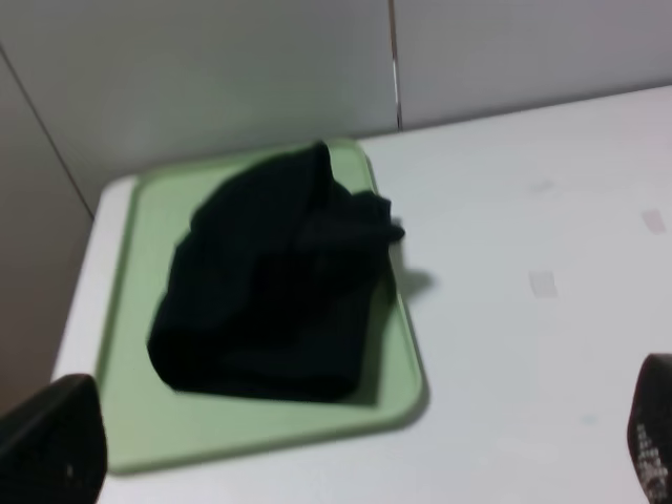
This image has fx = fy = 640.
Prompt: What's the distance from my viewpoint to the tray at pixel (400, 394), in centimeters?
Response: About 47.8 cm.

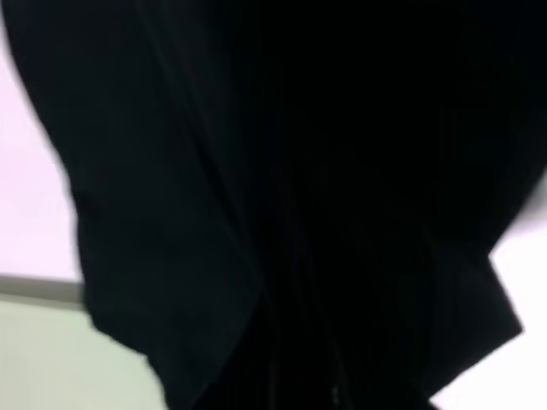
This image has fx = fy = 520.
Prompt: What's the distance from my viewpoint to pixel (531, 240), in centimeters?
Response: About 16.0 cm.

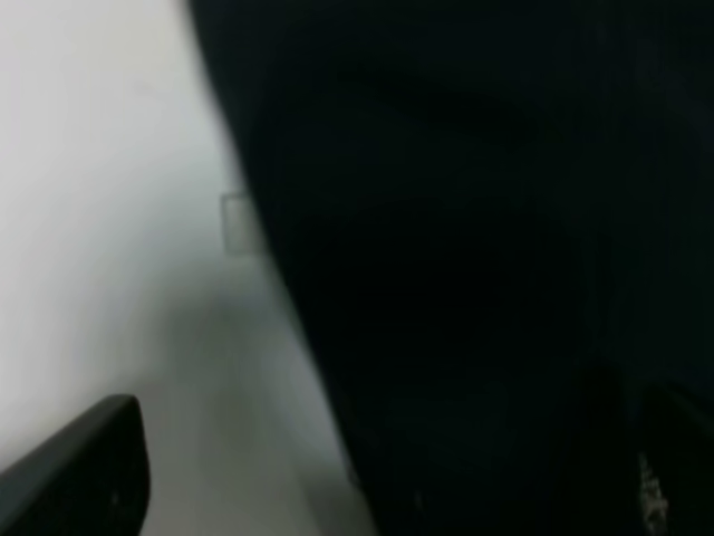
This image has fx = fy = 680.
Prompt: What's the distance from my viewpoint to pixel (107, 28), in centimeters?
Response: About 12.2 cm.

